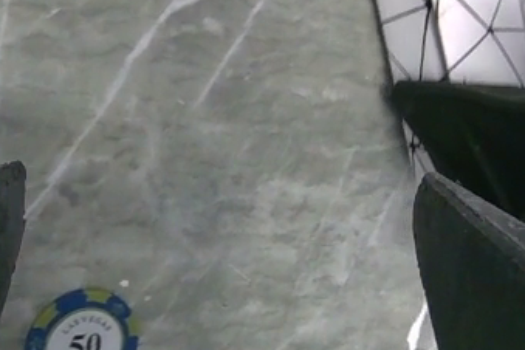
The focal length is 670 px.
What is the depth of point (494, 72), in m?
0.268
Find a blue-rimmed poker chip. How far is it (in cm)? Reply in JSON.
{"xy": [79, 344], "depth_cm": 23.2}
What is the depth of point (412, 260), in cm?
30.7
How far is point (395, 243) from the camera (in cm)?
30.1
